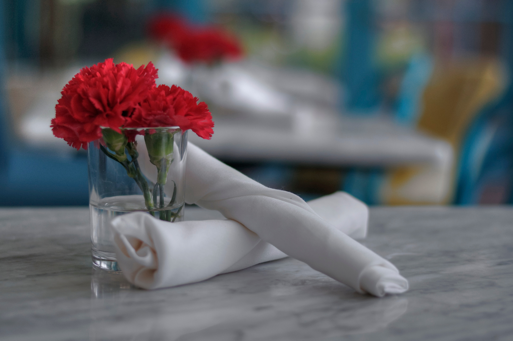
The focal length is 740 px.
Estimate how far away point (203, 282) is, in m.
0.54
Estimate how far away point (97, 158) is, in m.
0.54
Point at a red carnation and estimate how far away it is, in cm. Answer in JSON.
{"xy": [100, 100], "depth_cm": 50.2}
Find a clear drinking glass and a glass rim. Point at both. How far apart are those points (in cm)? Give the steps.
Clear drinking glass: pixel (134, 181), depth ≈ 54.5 cm
Glass rim: pixel (145, 127), depth ≈ 51.2 cm
Offset across the image ≈ 4.0 cm
Depth offset = 54.5 − 51.2 = 3.3 cm
Distance = √(offset across the image² + depth offset²) = √(4.0² + 3.3²) = 5.2 cm
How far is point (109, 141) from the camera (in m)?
0.52
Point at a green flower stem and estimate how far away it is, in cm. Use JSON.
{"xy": [161, 162], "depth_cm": 53.3}
